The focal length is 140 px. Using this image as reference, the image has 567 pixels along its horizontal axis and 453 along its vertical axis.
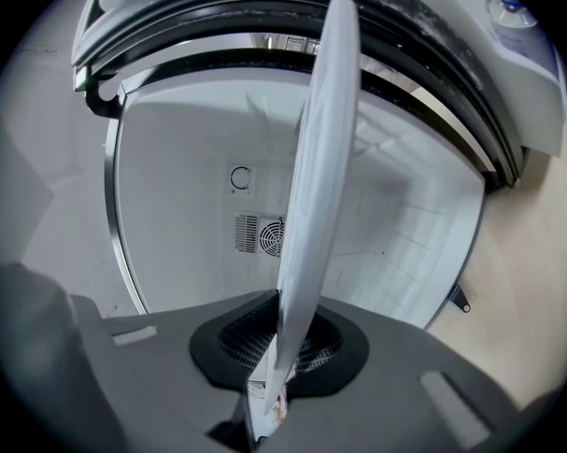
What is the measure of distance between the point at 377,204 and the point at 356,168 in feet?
0.455

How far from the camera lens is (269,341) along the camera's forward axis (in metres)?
0.090

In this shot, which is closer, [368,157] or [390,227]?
[368,157]

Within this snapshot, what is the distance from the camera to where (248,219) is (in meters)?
0.308

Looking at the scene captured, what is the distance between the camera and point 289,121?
119 millimetres

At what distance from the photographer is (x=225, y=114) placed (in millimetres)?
106

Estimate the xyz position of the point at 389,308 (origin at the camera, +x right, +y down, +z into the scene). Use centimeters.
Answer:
(24.7, 19.2, 25.3)

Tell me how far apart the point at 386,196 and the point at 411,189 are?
0.234 ft

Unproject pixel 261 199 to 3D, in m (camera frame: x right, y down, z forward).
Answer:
(-0.048, -0.058, 0.296)

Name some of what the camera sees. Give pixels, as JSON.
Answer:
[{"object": "shelf", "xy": [316, 177]}]

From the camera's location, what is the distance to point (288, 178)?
0.283m

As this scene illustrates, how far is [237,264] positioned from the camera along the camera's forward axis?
343 millimetres

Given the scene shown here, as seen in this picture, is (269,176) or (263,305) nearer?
(263,305)

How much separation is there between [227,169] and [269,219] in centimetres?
14.1

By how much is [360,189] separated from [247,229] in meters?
0.274

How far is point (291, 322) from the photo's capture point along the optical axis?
7.0 cm

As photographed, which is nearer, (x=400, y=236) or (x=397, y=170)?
(x=397, y=170)

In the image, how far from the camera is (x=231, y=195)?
0.959 ft
